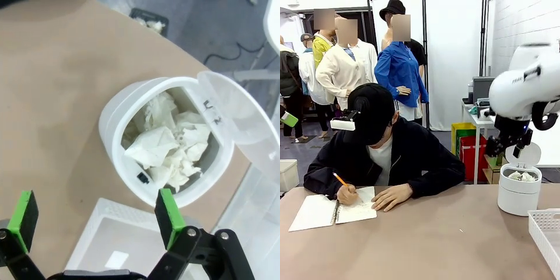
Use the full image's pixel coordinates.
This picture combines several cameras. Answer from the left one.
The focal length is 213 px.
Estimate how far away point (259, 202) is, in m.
1.198
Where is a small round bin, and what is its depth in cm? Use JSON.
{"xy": [121, 158], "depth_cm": 20.2}
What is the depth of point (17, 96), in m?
0.290
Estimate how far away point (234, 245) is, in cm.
8.0
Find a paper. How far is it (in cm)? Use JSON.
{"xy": [170, 146], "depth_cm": 22.4}
